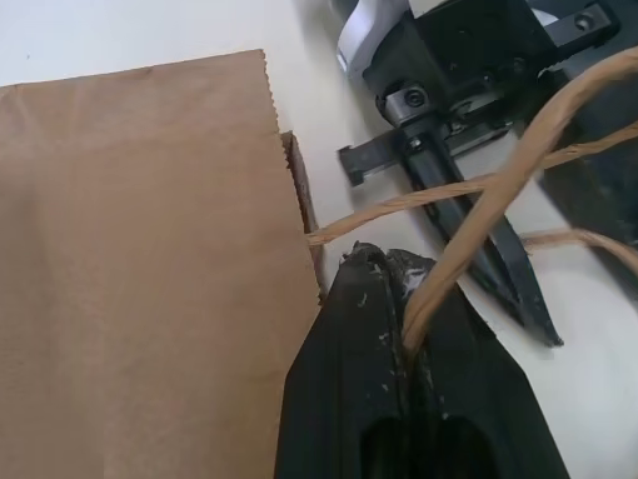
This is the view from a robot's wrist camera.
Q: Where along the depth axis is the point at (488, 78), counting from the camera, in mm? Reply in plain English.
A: The z-distance from the camera to the point at (488, 78) is 148 mm.
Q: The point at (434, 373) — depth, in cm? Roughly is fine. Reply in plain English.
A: The point at (434, 373) has a depth from the camera of 6 cm.
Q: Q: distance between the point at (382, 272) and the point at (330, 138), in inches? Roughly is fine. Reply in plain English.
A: The real-world distance between the point at (382, 272) and the point at (330, 138) is approximately 5 in.
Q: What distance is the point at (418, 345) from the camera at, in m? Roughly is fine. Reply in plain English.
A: Relative to the camera, the point at (418, 345) sits at a depth of 0.07 m.
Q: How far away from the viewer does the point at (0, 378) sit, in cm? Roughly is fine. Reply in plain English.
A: From where the picture was taken, the point at (0, 378) is about 10 cm away.
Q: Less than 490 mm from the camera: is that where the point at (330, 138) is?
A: Yes.
